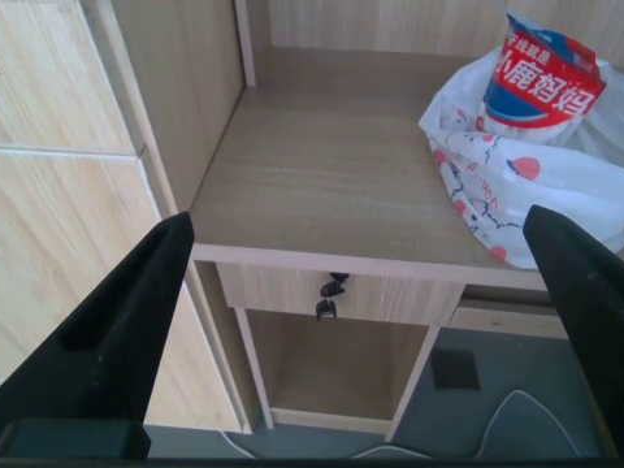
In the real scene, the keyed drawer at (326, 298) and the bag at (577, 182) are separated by 286mm, point to point.
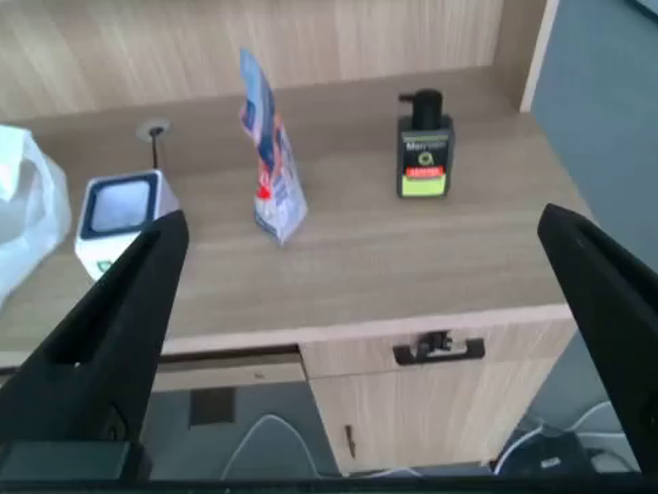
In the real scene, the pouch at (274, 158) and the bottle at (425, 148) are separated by 179mm, point to point.
